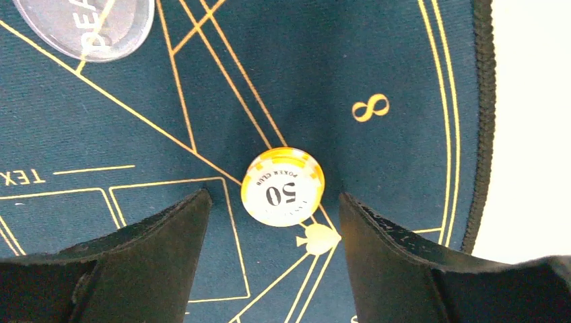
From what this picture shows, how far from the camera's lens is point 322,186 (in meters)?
0.15

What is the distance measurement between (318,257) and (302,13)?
0.426 ft

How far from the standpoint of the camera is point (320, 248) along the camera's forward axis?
0.17m

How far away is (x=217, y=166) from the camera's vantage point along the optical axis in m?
0.14

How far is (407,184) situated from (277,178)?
0.07 m

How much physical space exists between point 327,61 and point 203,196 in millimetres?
83

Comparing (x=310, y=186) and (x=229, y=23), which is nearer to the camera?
(x=229, y=23)

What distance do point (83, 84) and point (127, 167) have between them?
4.2cm

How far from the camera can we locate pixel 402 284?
0.07 m

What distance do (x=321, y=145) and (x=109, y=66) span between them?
0.10m

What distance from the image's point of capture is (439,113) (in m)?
0.14

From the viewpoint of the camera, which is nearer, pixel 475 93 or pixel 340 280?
pixel 475 93

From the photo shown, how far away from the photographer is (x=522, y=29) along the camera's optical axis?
0.12 m

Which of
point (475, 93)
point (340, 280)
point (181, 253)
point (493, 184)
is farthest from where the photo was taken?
point (340, 280)

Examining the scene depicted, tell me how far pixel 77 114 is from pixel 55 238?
7.9 centimetres

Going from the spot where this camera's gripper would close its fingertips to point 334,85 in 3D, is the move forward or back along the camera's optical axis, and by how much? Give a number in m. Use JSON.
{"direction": "back", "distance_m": 0.021}

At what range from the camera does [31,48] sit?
0.12 metres

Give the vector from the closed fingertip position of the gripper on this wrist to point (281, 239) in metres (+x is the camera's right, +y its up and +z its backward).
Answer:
(0.004, -0.026, -0.016)

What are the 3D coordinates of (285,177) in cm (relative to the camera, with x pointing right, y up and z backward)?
(0.1, -0.7, -14.1)

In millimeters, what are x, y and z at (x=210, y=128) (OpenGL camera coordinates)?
(-35, 16, -135)

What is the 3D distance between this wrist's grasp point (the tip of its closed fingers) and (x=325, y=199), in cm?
2.8

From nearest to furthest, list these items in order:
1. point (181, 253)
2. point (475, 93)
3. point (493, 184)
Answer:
point (181, 253), point (475, 93), point (493, 184)

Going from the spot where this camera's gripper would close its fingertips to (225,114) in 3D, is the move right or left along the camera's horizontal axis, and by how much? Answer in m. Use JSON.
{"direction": "left", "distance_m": 0.021}

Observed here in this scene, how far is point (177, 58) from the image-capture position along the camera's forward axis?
0.12m

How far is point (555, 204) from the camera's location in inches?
6.56

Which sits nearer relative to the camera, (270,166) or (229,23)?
(229,23)

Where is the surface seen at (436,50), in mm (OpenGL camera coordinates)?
(65, 48, -122)
